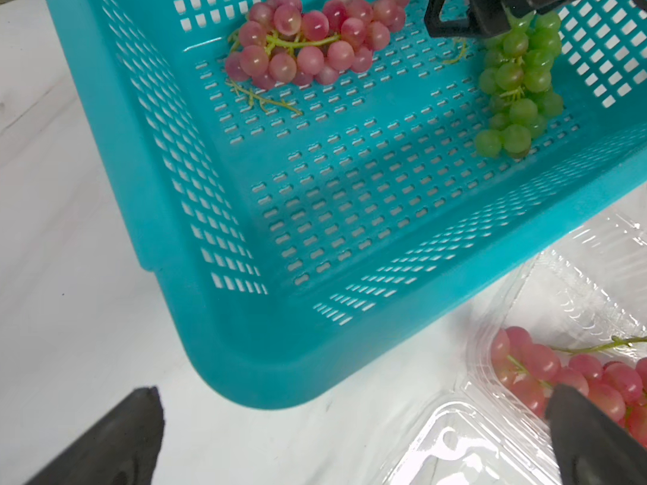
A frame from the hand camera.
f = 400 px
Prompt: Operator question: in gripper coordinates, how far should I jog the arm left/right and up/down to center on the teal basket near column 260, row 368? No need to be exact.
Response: left 3 cm, down 2 cm

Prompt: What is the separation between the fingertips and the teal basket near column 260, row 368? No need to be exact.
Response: 5 cm

